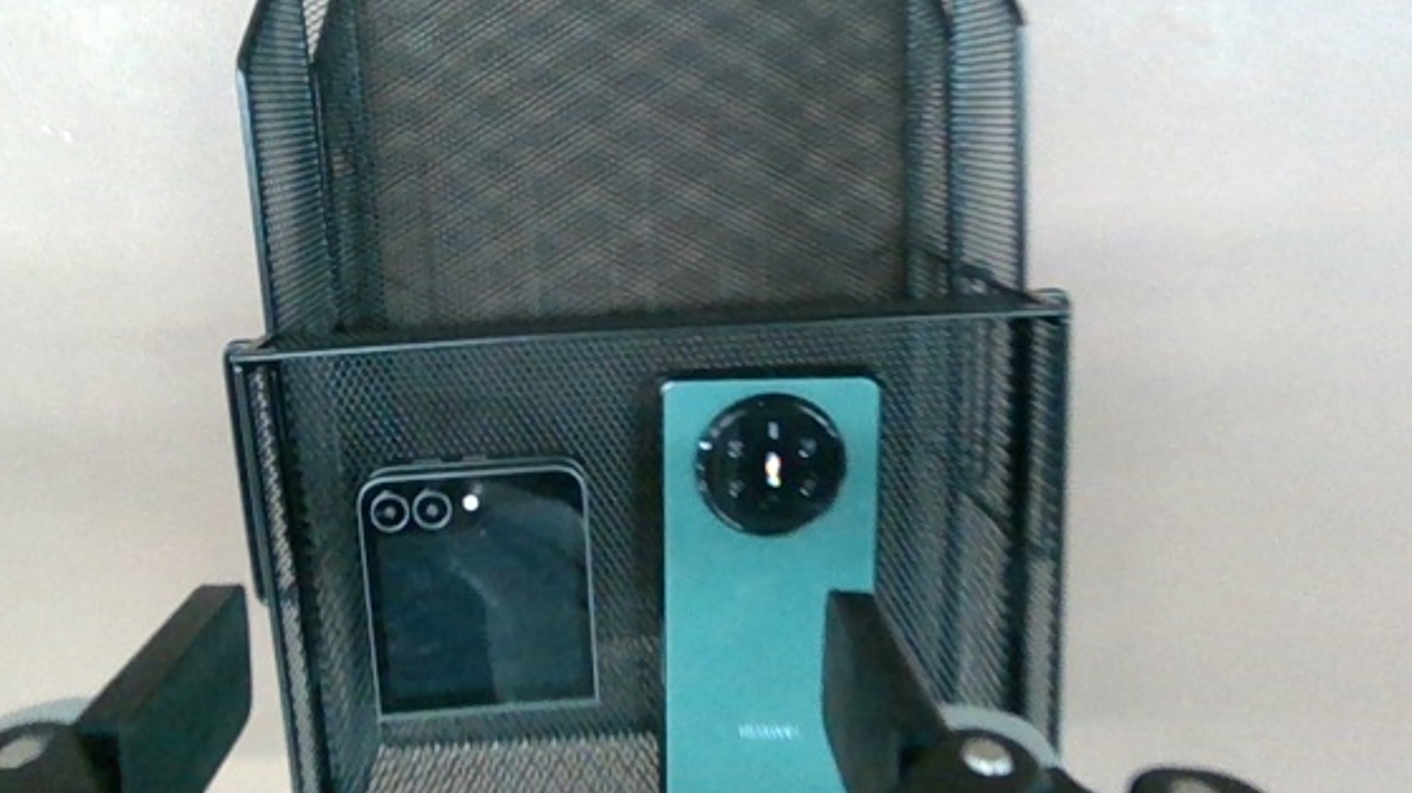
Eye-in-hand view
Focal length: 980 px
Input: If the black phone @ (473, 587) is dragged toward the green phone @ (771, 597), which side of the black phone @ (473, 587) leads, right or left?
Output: Right
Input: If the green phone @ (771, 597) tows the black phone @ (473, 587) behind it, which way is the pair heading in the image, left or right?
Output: Right
